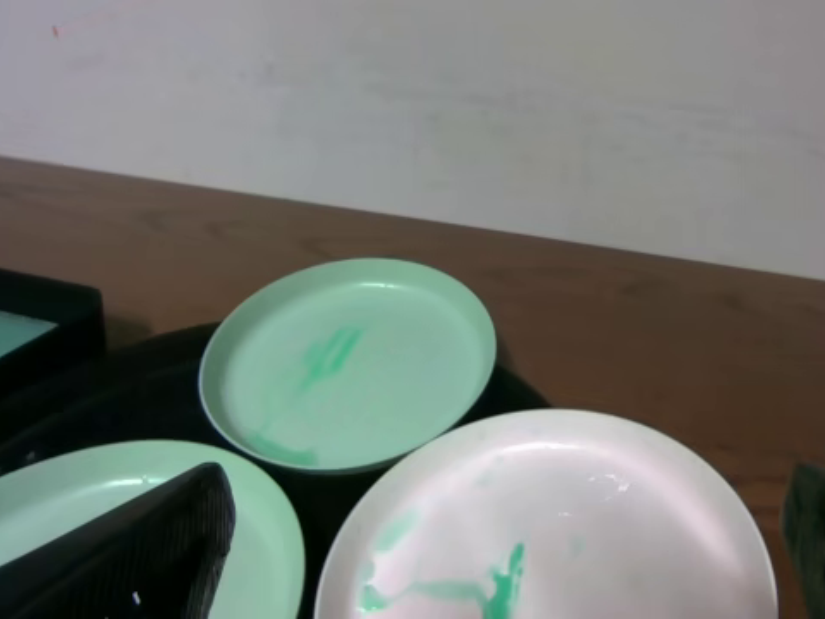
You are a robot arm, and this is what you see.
Compared with panning right, does panning the camera left carry more or less chance of the black tray located at <122, 398> blocking the middle of the view?
Answer: more
The black tray located at <122, 398> never gets reached by a sideways scan starting at the image centre if the scan goes which way, right or left?
Answer: right
